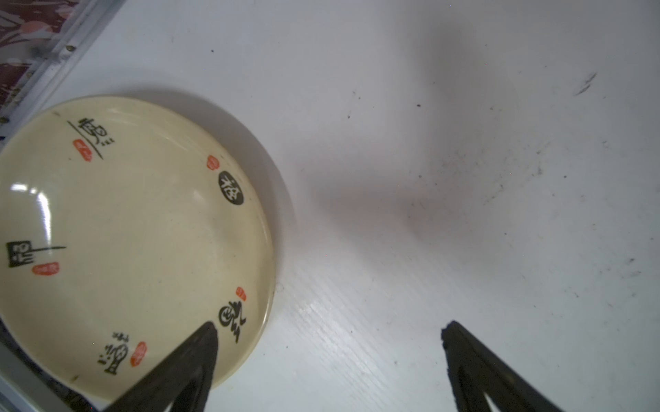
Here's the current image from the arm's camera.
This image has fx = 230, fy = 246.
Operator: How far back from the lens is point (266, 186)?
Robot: Approximately 13 cm
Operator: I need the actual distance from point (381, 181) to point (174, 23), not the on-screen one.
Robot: Approximately 13 cm
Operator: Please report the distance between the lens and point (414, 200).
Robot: Approximately 12 cm
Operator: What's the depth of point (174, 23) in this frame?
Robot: Approximately 12 cm
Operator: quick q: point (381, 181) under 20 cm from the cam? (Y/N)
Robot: Y
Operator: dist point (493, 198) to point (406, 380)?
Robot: Approximately 11 cm
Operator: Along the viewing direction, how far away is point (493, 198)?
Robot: Approximately 12 cm
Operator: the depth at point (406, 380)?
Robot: Approximately 14 cm
